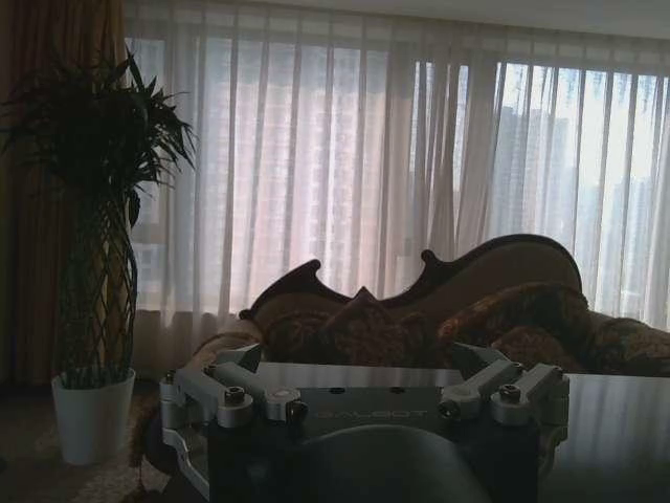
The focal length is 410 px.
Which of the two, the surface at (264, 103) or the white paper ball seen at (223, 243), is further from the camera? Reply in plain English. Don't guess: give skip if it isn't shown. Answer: skip
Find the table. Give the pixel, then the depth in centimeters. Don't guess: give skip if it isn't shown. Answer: (618, 420), 60 cm
